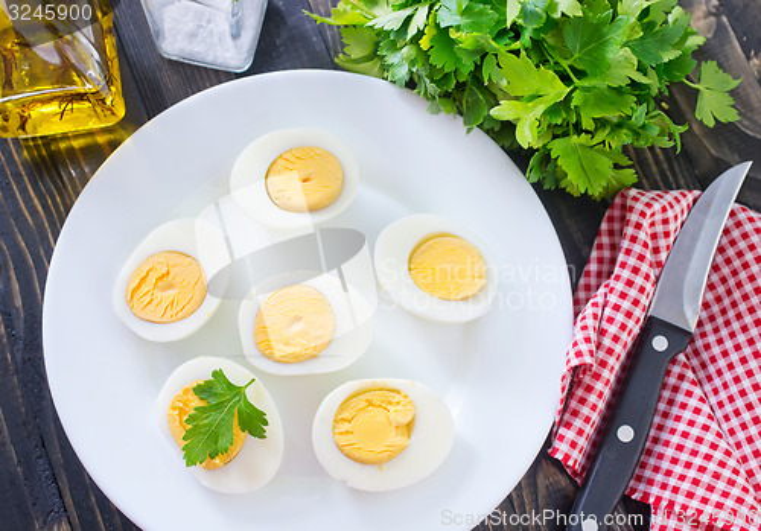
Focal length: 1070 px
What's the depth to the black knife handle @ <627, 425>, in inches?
17.0 in
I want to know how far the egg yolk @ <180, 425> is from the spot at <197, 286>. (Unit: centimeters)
5.5 cm
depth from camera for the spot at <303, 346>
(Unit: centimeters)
42.8 cm
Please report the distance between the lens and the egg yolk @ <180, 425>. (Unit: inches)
16.5 in
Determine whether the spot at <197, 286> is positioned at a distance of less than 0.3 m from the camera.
no
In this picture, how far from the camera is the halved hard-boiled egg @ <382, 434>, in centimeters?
42.0 cm
